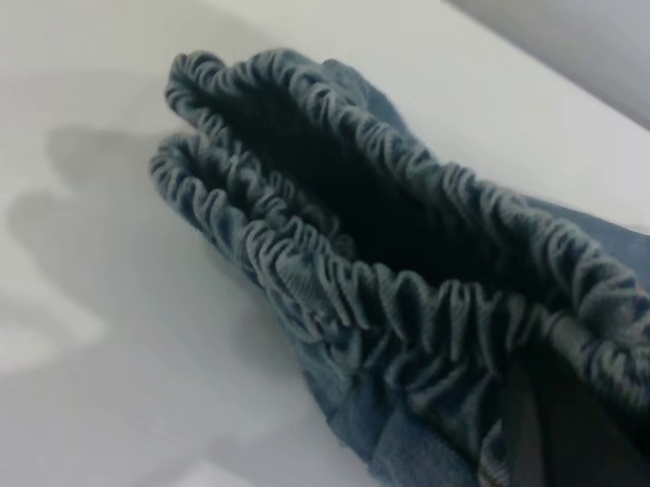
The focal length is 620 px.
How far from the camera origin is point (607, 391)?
0.11m

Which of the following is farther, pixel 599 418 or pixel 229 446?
pixel 229 446

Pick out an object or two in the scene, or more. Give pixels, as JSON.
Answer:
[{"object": "waistband", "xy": [386, 294]}]

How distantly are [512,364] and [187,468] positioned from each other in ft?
0.40

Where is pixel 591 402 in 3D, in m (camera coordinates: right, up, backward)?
(0.043, -0.025, -0.104)

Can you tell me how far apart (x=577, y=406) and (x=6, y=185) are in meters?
0.16

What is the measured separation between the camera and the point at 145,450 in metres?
0.19

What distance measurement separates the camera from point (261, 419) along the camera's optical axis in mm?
215

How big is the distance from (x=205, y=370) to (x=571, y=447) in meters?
0.14

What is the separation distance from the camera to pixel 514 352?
4.89 inches

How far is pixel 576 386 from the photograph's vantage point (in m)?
0.11

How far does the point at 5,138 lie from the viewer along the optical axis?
186 mm

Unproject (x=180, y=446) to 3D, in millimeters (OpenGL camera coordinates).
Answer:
(-48, -62, -199)

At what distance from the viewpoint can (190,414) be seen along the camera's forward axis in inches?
7.95

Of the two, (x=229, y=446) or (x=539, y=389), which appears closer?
(x=539, y=389)

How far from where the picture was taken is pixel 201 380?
206 millimetres

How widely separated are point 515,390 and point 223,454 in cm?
11.9
